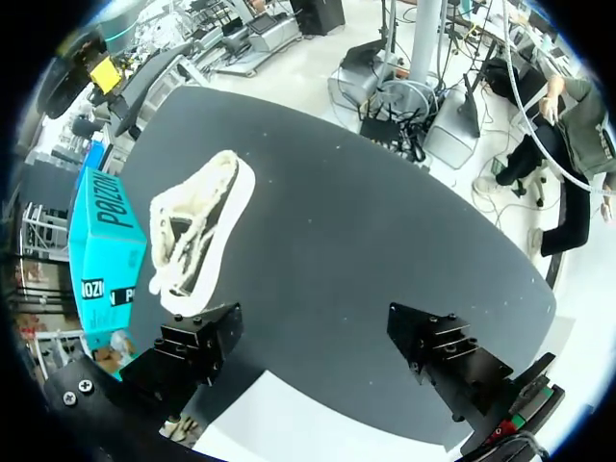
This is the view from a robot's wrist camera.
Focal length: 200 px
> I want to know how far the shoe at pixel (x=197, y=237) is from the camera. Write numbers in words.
Twenty-two centimetres
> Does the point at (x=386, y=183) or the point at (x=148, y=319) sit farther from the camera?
The point at (x=148, y=319)
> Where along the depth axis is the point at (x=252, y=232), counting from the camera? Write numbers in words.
Twenty-eight centimetres
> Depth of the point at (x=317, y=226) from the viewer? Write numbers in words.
Twenty-six centimetres
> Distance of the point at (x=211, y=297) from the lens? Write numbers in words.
Twenty-eight centimetres
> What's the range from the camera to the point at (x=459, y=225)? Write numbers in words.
Twenty-two centimetres
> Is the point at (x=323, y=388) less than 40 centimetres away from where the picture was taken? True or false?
True
